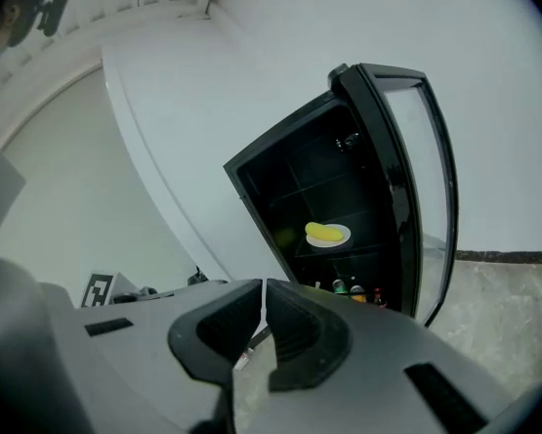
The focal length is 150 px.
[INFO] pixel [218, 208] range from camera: 790 millimetres
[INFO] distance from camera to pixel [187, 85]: 665 millimetres
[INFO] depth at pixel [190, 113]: 694 millimetres
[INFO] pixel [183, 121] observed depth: 679 millimetres
